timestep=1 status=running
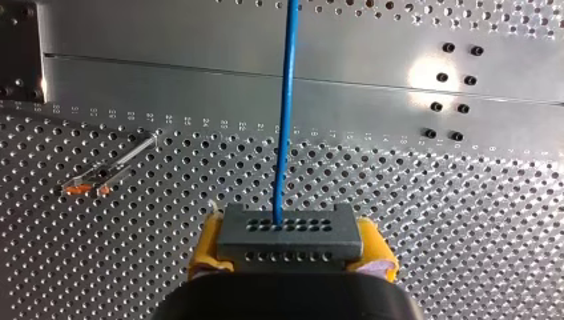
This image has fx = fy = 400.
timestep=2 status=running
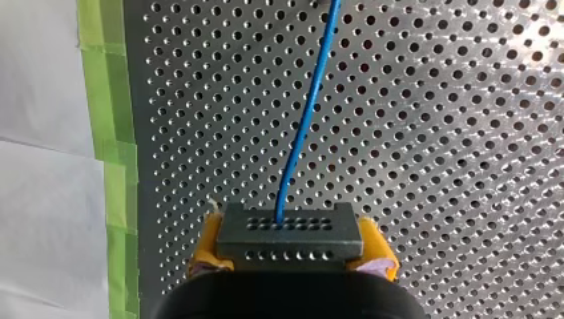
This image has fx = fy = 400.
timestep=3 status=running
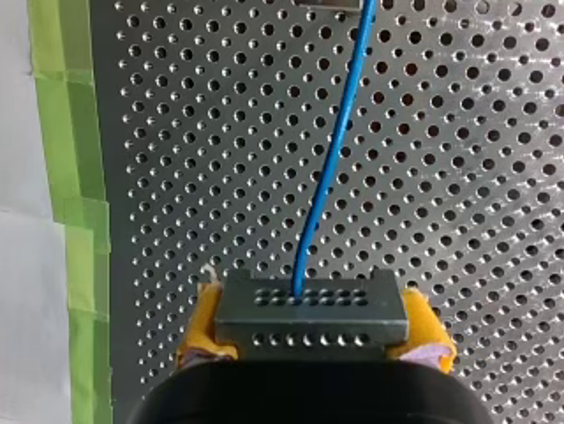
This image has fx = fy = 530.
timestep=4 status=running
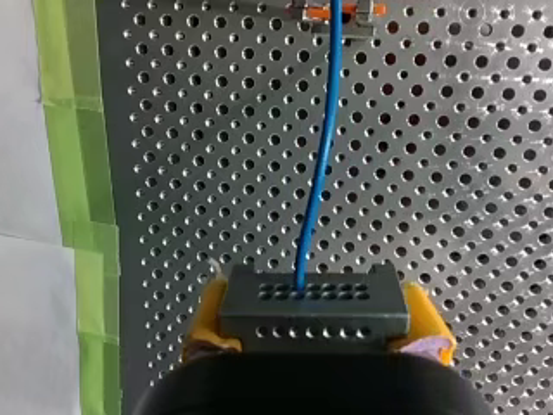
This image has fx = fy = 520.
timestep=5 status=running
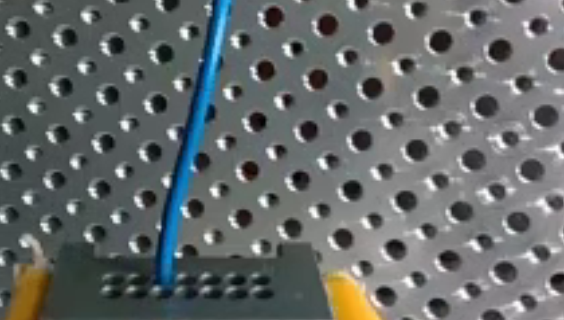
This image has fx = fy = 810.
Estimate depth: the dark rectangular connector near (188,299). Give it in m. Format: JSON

{"estimate_m": 0.118}

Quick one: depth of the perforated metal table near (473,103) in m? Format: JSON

{"estimate_m": 0.304}

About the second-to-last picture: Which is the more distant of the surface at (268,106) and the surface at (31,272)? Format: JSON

{"estimate": "surface at (31,272)"}

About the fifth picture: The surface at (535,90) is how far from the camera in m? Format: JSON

{"estimate_m": 0.299}

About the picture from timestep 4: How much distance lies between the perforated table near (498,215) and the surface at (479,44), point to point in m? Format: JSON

{"estimate_m": 0.120}

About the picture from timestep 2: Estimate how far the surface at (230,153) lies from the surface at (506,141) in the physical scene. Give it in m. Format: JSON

{"estimate_m": 0.262}

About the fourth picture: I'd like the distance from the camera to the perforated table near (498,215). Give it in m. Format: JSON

{"estimate_m": 0.369}

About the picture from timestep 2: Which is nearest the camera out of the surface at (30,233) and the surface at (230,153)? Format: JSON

{"estimate": "surface at (230,153)"}

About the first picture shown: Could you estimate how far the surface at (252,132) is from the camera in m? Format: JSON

{"estimate_m": 0.440}

